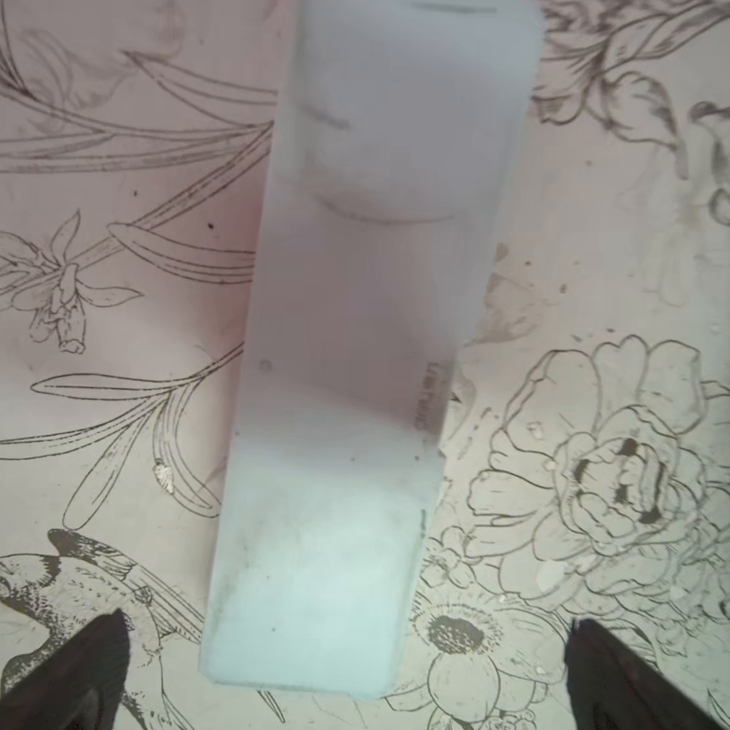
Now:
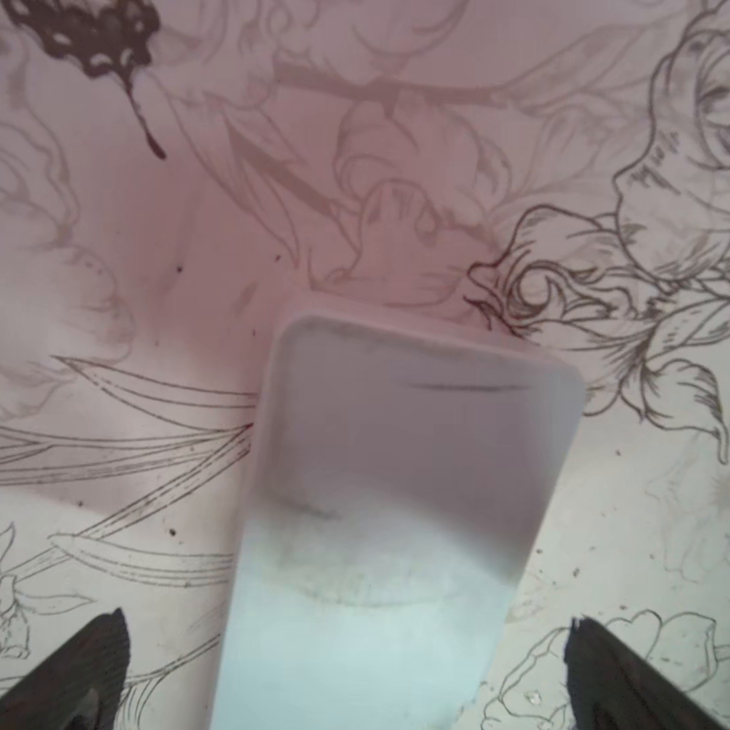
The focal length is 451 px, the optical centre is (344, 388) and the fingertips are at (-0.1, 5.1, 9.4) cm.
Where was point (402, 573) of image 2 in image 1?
[406, 188]
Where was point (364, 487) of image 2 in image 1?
[371, 96]
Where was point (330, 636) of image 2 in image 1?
[346, 260]
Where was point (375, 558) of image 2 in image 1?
[382, 170]
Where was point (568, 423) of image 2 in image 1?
[533, 52]
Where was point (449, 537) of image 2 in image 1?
[442, 154]
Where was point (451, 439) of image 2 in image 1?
[439, 61]
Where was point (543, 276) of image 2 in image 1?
out of view
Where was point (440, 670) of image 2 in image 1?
[443, 302]
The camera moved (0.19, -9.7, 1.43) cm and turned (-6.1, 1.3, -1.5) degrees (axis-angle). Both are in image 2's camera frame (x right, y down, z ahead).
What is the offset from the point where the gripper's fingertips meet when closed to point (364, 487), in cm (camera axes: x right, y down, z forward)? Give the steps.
In image 1: (371, 96)
Lens distortion: small
Without the rotation = (371, 96) rotated by (6.1, -1.3, 1.5) degrees = (371, 24)
Shift in y = 24 - 487 = -463 px
Pixels from centre = 24 - 388 = -364 px
Depth = (focal length × move down - pixels from centre × move ahead) / shift = (451 × (-9.7) - (-364) × 1.43) / (-463) = (-4374.7 - (-520.52)) / (-463) = -3854.18 / (-463) = 8.3 cm
Right of the camera = (x - centre x) × depth / focal length = (364 - 344) × 8.3 / 451 = 0.4 cm
Down from the camera = (y - centre y) × depth / focal length = (487 - 388) × 8.3 / 451 = 1.8 cm
Offset = (right, down, depth) - fingertips = (0.4, 1.8, 8.3) - (-0.1, 5.1, 9.4) = (0.5, -3.3, -1.1) cm
If I closed now, would that point be between the fingertips? no
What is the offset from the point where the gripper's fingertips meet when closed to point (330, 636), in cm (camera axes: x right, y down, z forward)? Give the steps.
In image 1: (346, 260)
Lens distortion: small
Without the rotation = (346, 260) rotated by (6.1, -1.3, 1.5) degrees = (340, 206)
Shift in y = 206 - 636 = -430 px
Pixels from centre = 206 - 388 = -182 px
Depth = (focal length × move down - pixels from centre × move ahead) / shift = (451 × (-9.7) - (-182) × 1.43) / (-430) = (-4374.7 - (-260.26)) / (-430) = -4114.44 / (-430) = 9.6 cm
Right of the camera ≈ -0.3 cm
Down from the camera ≈ 4.9 cm
Offset = (right, down, depth) - fingertips = (-0.3, 4.9, 9.6) - (-0.1, 5.1, 9.4) = (-0.2, -0.2, 0.2) cm
If I closed now, would that point be between the fingertips? yes
